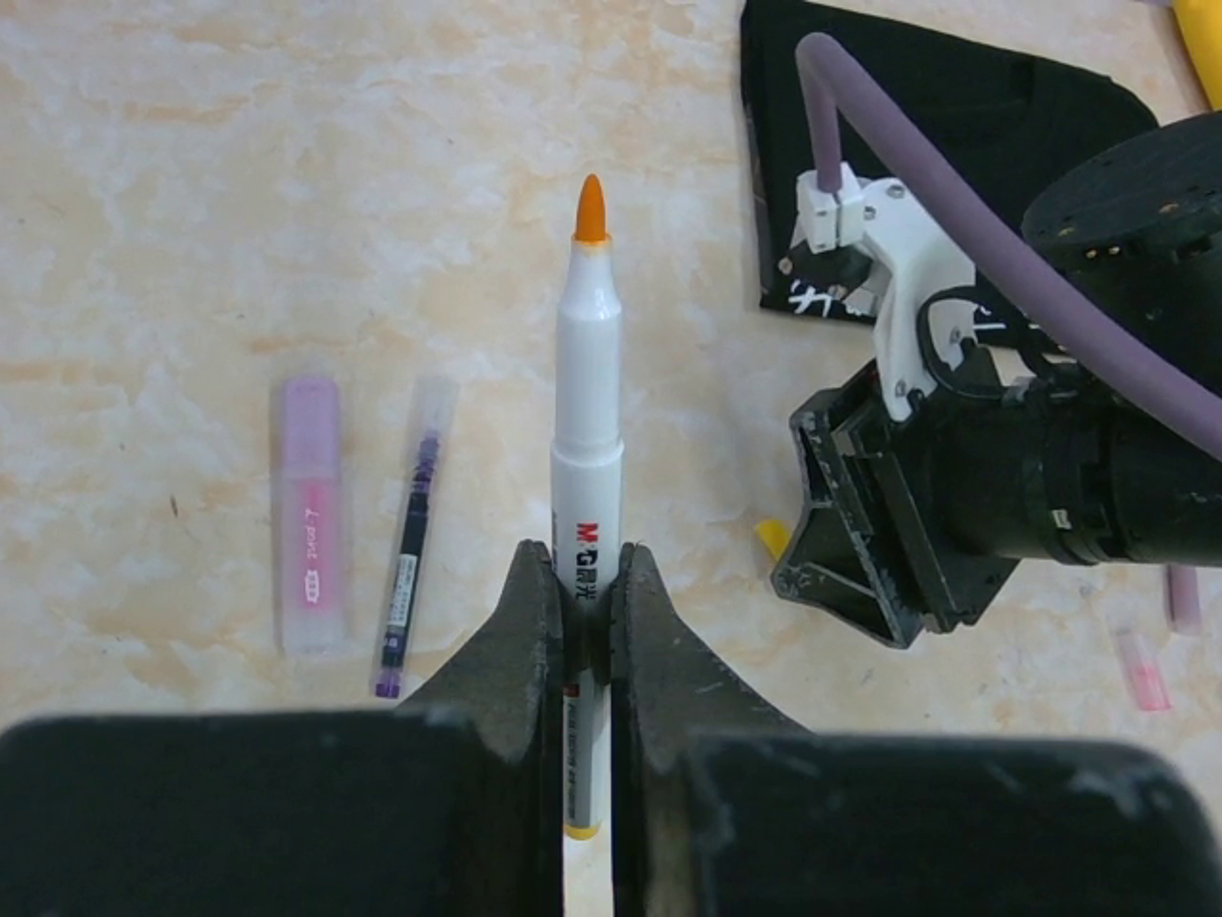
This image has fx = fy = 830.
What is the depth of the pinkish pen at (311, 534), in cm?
35.0
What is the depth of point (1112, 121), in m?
0.51
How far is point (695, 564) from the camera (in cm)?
38.4
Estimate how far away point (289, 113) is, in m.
0.42
